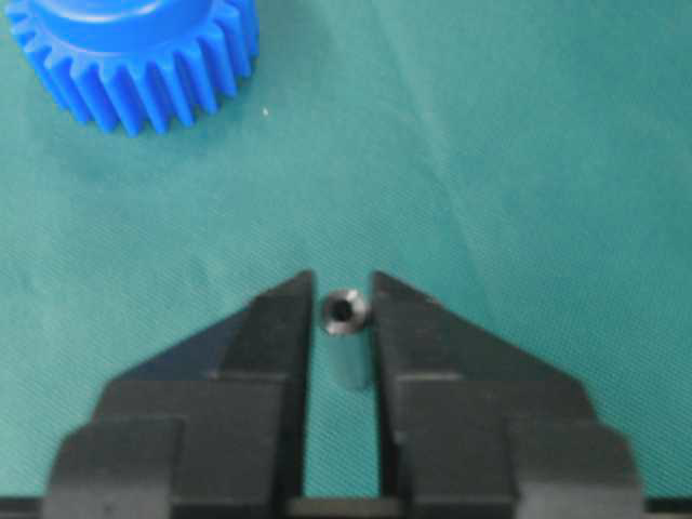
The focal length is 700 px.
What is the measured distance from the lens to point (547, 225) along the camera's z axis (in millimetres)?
225

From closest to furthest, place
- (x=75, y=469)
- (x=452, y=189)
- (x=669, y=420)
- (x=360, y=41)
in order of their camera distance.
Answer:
(x=75, y=469) → (x=669, y=420) → (x=452, y=189) → (x=360, y=41)

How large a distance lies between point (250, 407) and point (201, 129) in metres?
0.169

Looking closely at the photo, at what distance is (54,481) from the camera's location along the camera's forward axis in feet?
0.256

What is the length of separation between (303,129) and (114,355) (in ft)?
0.318

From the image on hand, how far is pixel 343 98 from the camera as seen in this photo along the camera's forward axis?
9.67 inches

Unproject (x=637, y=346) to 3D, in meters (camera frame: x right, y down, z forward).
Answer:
(0.088, 0.023, 0.209)

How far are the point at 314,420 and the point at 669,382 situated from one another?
0.104 m

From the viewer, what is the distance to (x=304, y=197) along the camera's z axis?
0.230 metres

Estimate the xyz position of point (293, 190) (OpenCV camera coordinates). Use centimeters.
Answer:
(-1.6, -2.6, 23.1)

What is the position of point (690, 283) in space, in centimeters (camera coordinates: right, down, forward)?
(10.8, 0.4, 21.7)

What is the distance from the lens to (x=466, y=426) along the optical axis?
0.281 feet

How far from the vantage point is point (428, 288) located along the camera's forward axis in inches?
8.55

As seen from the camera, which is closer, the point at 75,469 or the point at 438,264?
the point at 75,469

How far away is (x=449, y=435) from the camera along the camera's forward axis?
8.8cm

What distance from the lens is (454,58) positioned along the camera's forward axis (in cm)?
25.2

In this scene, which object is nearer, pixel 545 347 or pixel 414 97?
pixel 545 347

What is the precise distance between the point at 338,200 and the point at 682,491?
0.131 metres

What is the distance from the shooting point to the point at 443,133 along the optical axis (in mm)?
240

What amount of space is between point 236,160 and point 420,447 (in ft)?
0.550

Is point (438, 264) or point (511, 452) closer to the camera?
point (511, 452)

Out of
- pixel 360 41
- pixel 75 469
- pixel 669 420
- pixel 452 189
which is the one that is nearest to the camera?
pixel 75 469

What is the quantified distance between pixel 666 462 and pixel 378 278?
107 mm
